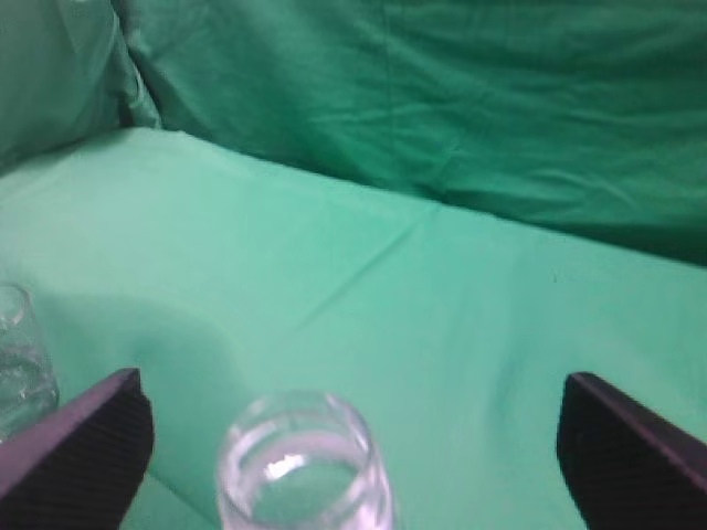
Which of pixel x=31, y=46 or pixel x=318, y=256 is the shorter distance from the camera?
Answer:
pixel x=318, y=256
What's the distance between pixel x=637, y=489 and pixel x=31, y=46, in inches? Number only.
Answer:
33
Pixel x=164, y=501 — depth, in inches? Number only.
Answer:
12
